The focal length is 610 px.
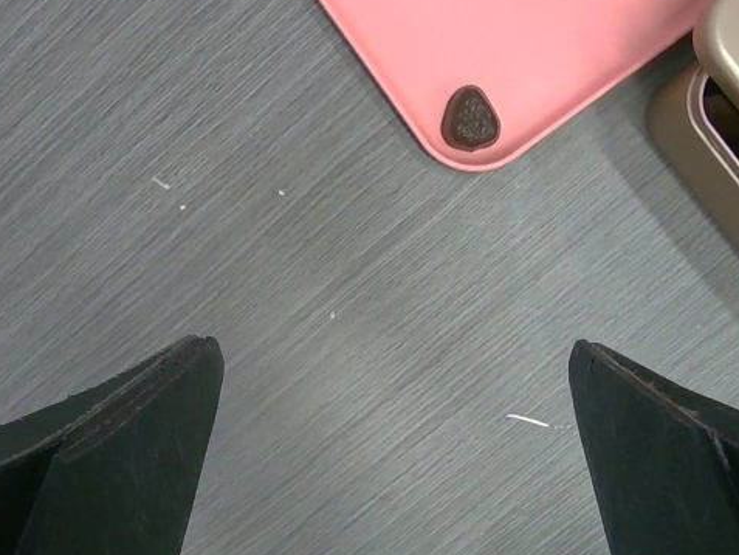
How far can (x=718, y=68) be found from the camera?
0.812 feet

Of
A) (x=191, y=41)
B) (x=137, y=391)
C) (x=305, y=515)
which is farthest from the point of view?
(x=305, y=515)

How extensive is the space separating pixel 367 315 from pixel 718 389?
200mm

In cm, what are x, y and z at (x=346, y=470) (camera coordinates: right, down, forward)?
(-1.3, 11.0, 34.9)

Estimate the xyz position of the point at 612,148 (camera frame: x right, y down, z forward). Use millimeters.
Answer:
(131, -69, 318)

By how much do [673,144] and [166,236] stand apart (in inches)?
10.69

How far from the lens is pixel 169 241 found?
1.129 feet

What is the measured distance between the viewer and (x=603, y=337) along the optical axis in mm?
330

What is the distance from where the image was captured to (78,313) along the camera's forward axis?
35.3 centimetres

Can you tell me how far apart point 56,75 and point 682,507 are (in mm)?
362

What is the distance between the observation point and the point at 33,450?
0.266ft

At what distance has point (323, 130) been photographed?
0.331m

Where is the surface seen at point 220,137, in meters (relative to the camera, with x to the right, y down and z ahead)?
(-0.080, -0.076, 0.336)

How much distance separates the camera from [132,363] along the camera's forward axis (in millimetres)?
354

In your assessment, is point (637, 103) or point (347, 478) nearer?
point (637, 103)

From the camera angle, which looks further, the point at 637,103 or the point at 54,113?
the point at 54,113

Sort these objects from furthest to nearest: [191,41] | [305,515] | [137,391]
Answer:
[305,515] → [191,41] → [137,391]

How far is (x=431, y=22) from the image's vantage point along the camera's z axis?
0.317m

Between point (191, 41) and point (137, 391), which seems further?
point (191, 41)

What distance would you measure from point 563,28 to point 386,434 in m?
0.240

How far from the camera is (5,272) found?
13.93 inches

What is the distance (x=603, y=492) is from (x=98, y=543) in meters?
0.095

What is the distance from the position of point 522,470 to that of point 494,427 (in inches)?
1.20
